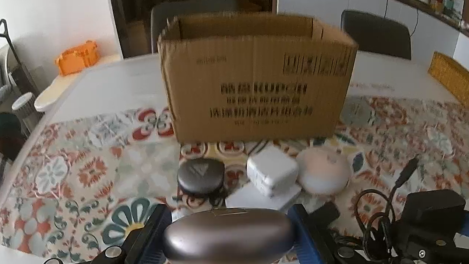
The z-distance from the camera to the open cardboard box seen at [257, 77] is 24 centimeters.
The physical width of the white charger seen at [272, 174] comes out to 5 centimeters.
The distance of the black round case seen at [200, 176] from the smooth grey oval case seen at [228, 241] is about 16 centimeters.
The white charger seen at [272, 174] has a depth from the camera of 22 centimeters.
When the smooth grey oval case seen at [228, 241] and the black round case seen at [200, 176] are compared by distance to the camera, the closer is the smooth grey oval case.
